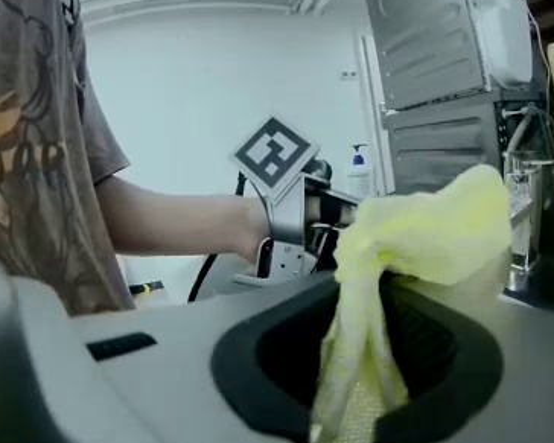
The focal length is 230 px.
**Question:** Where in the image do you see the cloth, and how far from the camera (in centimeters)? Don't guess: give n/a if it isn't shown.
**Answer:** column 410, row 227, 9 centimeters

